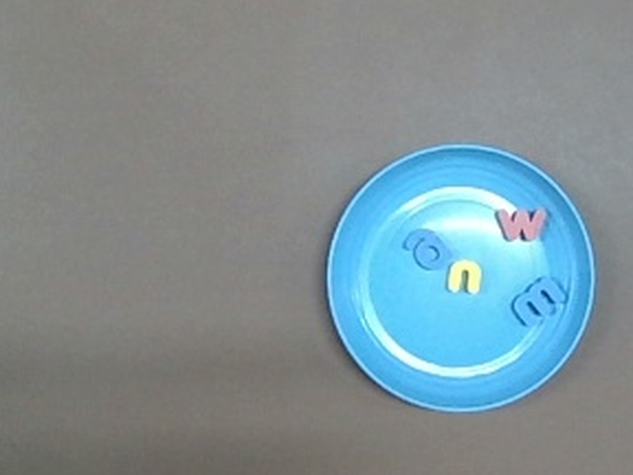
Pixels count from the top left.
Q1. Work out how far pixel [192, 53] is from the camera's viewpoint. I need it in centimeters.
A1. 66.2

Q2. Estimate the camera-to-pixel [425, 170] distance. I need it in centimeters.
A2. 63.5

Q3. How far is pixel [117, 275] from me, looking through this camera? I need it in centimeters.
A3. 66.6

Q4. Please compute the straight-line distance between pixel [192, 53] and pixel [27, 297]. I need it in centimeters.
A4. 22.3

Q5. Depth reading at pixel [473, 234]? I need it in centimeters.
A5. 63.9

